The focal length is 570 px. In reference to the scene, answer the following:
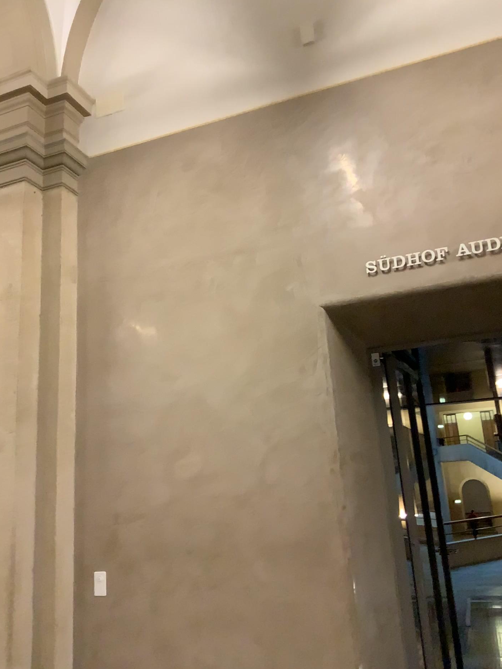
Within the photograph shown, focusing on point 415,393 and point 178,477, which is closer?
point 178,477

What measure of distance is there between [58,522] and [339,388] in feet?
6.61

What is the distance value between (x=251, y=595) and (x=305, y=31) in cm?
370

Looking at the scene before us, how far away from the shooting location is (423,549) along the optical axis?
14.4 feet

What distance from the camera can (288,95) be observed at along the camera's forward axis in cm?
389

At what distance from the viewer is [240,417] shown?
11.7ft

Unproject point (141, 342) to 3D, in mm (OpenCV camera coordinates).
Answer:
(-753, 58, 3918)

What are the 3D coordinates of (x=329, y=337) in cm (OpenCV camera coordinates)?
(48, 2, 348)

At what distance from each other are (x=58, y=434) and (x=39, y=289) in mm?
1015

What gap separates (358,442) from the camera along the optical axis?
356 cm

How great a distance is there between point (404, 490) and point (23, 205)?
3528mm

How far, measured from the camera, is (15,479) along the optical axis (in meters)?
3.68

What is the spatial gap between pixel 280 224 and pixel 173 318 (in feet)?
3.13

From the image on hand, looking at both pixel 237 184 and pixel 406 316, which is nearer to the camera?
pixel 406 316

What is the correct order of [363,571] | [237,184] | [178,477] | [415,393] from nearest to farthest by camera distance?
1. [363,571]
2. [178,477]
3. [237,184]
4. [415,393]

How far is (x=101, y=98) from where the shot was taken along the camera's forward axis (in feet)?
14.8

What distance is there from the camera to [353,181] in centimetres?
360

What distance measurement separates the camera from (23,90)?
4.31 m

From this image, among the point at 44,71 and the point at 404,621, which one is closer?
the point at 404,621

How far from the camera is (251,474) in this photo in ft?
11.3

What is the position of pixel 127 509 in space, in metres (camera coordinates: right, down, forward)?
(-0.79, 1.13, 3.69)

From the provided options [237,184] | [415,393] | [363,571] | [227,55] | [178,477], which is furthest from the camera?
[415,393]

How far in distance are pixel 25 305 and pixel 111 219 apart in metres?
0.88
